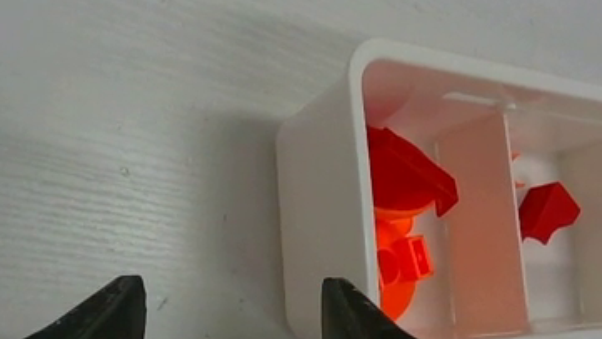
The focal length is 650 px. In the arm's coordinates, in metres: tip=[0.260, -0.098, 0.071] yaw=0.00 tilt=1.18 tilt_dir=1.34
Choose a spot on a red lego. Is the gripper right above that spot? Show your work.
Red lego: pixel (551, 209)
Spot straight below the gripper: (141, 314)
Offset right in the picture ≈ 0.179 m
Offset up in the picture ≈ 0.052 m
Picture right, in the arm's axes = (cos(yaw), sin(yaw)) = (cos(0.00), sin(0.00)) = (1.000, 0.000)
Picture up, in the arm's axes = (-sin(yaw), cos(yaw)) = (0.000, 1.000)
Move = offset right * picture right + offset up * picture up = 0.179 * (1.000, 0.000) + 0.052 * (0.000, 1.000) = (0.179, 0.052) m
Target = tip + move = (0.260, -0.098) + (0.179, 0.052) = (0.439, -0.046) m
Length of the move = sqrt(0.179^2 + 0.052^2) = 0.186 m
Lined up (within 0.02 m)? 0.186 >= 0.02, so no
